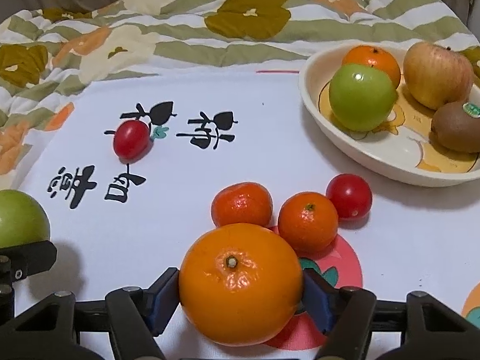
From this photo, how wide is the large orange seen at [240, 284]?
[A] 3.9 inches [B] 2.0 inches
[B]

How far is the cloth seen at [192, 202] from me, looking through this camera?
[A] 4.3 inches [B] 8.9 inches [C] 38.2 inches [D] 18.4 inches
[B]

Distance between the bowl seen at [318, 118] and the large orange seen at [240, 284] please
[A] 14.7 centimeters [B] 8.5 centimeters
[A]

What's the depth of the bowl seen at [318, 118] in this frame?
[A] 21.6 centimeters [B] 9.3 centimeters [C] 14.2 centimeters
[A]

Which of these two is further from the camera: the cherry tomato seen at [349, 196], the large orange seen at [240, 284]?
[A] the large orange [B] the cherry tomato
[B]

